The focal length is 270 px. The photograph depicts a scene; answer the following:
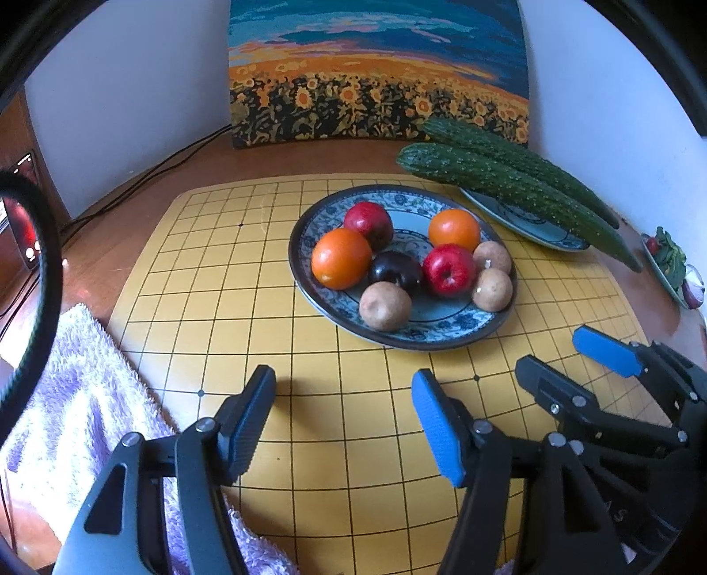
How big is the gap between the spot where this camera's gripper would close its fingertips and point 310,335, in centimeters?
2.6

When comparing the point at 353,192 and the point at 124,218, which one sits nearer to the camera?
the point at 353,192

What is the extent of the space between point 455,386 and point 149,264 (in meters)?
0.229

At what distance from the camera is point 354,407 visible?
118 millimetres

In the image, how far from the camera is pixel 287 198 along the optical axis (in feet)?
0.727

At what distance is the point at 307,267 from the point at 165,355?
9.9 cm

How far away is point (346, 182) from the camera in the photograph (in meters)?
0.240

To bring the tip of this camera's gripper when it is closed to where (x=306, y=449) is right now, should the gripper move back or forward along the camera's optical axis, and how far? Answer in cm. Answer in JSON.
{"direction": "back", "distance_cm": 2.6}

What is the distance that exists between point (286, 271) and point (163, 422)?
0.375 ft

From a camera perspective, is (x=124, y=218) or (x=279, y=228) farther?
(x=124, y=218)

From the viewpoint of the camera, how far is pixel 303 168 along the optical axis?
26.6 cm

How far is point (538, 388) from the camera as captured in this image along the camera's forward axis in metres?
0.099

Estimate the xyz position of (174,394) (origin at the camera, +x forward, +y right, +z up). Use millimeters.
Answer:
(116, -88, -48)

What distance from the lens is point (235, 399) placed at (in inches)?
3.40

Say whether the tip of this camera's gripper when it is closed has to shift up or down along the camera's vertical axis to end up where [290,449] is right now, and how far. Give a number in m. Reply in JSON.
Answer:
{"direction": "down", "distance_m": 0.030}

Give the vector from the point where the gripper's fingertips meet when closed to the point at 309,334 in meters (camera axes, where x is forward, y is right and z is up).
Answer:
(0.010, -0.017, 0.017)

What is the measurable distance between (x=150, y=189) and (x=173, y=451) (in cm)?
34.8

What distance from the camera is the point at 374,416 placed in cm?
11.5

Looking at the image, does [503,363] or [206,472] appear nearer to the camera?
[206,472]

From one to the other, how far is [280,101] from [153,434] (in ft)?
1.272

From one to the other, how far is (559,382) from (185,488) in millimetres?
142

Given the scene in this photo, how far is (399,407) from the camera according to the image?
11.7 cm

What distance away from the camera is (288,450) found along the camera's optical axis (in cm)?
10.4

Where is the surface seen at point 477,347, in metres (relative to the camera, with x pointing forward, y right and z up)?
(0.136, 0.075, -0.026)

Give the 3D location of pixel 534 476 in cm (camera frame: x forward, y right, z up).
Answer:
(5.1, 5.6, -5.1)

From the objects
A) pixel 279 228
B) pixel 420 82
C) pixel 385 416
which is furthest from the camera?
pixel 420 82

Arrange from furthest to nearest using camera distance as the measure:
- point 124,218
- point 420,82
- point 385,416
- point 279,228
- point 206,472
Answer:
point 420,82 > point 124,218 > point 279,228 > point 385,416 > point 206,472
